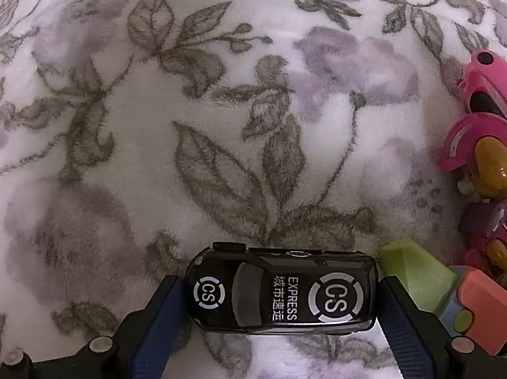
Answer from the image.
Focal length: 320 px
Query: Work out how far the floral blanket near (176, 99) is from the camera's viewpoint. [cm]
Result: 13.4 cm
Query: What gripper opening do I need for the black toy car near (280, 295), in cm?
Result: 3.0 cm
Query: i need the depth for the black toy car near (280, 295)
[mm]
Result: 101 mm
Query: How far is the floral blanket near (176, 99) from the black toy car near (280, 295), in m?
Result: 0.095 m
